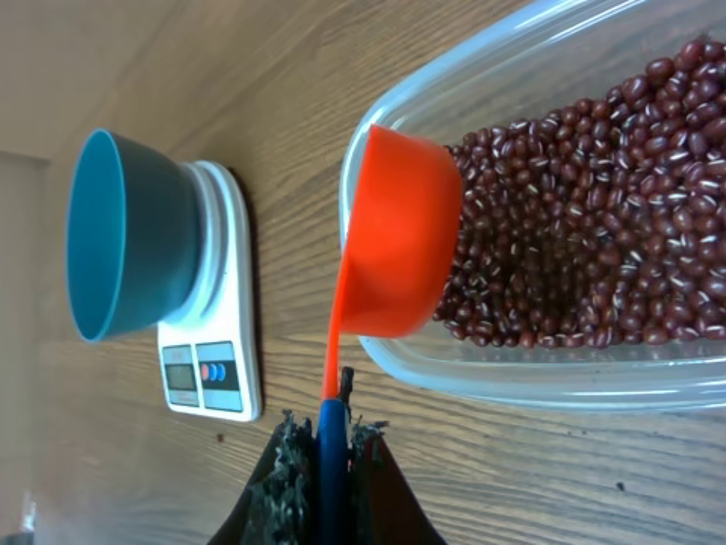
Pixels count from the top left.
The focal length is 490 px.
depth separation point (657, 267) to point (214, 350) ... 22.8 centimetres
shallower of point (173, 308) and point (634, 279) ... point (634, 279)
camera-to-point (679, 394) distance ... 12.2 centimetres
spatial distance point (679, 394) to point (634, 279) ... 6.1 centimetres
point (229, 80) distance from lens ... 44.2 centimetres
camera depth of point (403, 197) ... 13.2 centimetres
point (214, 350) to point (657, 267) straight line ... 32.3 centimetres
